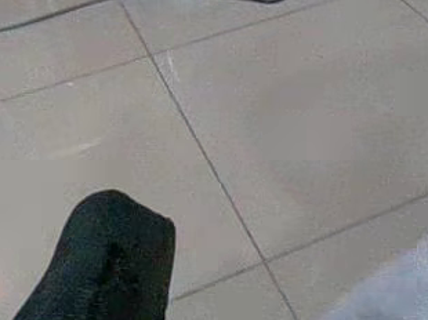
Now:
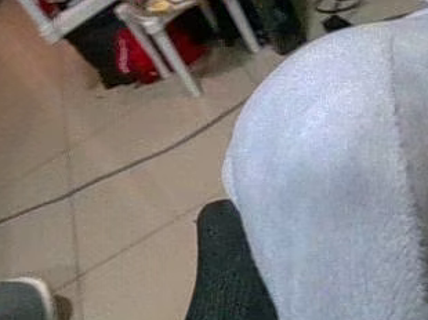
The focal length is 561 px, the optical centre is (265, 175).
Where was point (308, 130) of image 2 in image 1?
out of view
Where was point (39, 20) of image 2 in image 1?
out of view
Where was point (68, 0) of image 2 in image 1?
out of view
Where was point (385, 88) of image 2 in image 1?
out of view
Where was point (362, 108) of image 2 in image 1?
out of view
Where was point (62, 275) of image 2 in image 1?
out of view
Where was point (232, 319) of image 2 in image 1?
on the gripper
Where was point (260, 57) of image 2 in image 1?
out of view
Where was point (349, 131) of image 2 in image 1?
out of view
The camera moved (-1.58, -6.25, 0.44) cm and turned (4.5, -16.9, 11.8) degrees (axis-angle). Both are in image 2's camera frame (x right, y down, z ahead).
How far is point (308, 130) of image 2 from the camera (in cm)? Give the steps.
Same point in image 1: out of view, so can't triangulate
Depth ≈ 6.4 cm
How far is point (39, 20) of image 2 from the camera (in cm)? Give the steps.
Same point in image 1: out of view, so can't triangulate
Depth ≈ 151.1 cm
